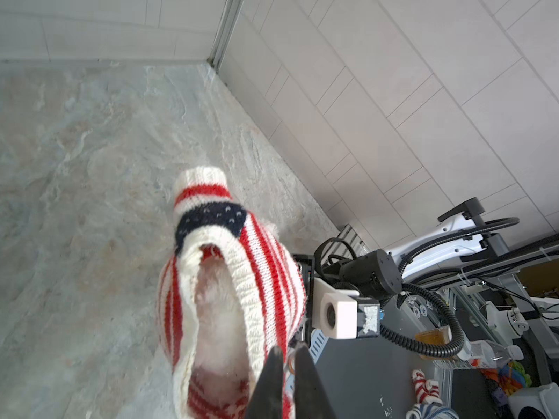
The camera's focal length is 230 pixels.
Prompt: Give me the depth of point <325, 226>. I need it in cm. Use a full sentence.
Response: The camera is separated from point <325, 226> by 77 centimeters.

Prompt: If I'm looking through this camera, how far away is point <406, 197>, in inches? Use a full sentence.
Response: Relative to the camera, point <406, 197> sits at a depth of 27 inches.

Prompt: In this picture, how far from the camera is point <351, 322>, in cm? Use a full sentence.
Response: The estimated depth of point <351, 322> from the camera is 19 centimeters.

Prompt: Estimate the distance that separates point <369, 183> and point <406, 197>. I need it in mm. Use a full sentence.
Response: The distance from point <369, 183> to point <406, 197> is 115 millimeters.

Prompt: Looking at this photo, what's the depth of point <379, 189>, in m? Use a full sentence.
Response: Point <379, 189> lies at roughly 0.73 meters from the camera.

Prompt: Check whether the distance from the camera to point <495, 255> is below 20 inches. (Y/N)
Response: Y

